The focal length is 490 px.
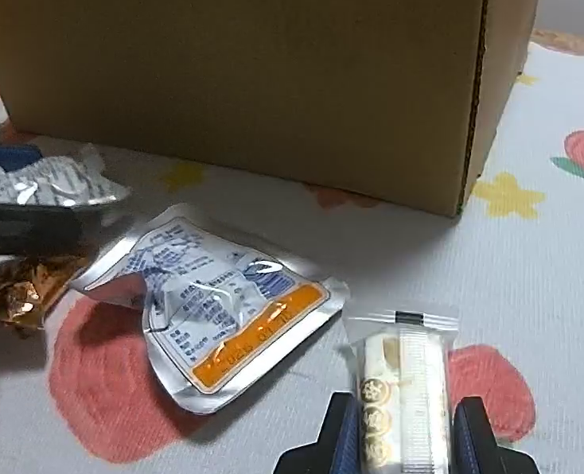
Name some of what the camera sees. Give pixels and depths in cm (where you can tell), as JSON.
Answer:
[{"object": "clear-wrapped cake", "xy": [404, 402]}, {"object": "cardboard box", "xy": [261, 36], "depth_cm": 16.2}]

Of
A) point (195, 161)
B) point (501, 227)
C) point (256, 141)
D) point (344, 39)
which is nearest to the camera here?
point (344, 39)

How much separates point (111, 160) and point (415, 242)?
165mm

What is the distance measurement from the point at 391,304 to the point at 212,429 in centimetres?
6.8

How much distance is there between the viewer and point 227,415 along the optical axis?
0.430ft

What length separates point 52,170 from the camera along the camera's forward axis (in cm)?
19.2

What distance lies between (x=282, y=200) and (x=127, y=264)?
0.070 metres

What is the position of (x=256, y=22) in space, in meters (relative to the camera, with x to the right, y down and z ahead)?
(-0.015, -0.074, 0.159)

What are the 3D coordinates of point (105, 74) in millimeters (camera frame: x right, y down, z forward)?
(-93, -78, 217)

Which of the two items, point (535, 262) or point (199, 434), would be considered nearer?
point (199, 434)

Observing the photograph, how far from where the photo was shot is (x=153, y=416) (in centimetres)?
13.4

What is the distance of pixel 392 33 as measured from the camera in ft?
0.452

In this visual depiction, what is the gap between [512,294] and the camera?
0.481ft

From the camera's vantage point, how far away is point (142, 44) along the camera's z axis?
0.191 m

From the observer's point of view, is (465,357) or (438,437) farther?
(465,357)

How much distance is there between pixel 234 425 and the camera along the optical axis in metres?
0.128

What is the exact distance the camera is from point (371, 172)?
18.1 centimetres

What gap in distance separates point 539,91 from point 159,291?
232 millimetres
